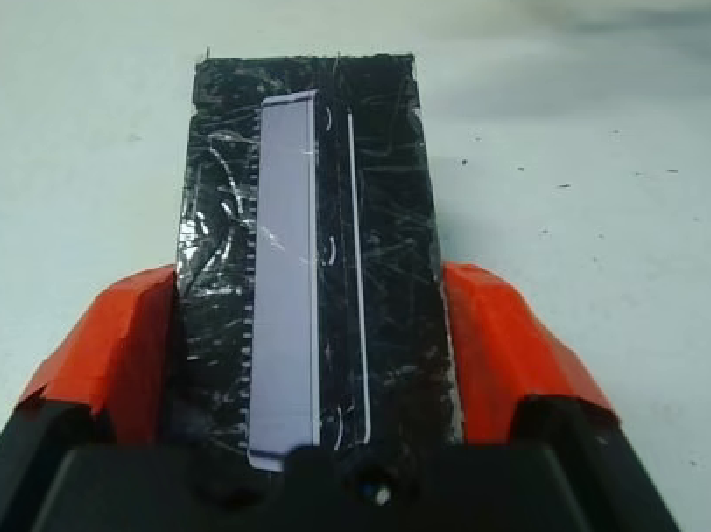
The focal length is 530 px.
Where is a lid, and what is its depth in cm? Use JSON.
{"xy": [309, 265], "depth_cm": 11.7}
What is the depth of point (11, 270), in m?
0.145
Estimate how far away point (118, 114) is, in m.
0.185
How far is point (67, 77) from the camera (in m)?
0.197
